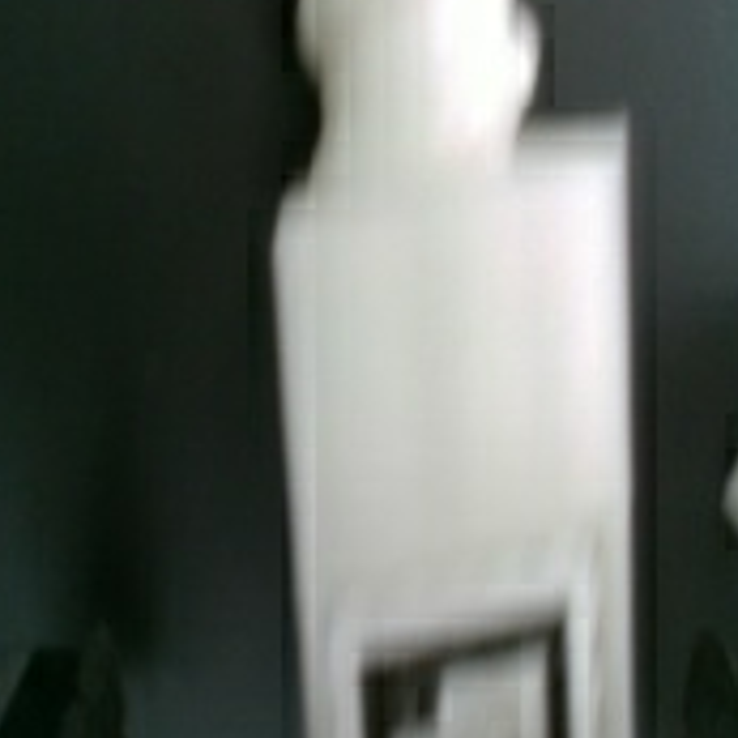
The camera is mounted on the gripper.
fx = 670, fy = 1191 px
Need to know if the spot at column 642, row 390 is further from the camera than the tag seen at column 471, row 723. Yes.
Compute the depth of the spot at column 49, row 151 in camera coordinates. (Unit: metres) Around 0.082 m.
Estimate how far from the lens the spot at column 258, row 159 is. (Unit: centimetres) 8.4 cm.
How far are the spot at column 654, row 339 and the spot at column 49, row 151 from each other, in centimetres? About 8.0 cm.
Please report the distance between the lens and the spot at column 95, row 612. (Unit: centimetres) That's 8.9 cm.
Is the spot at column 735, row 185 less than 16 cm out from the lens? Yes.
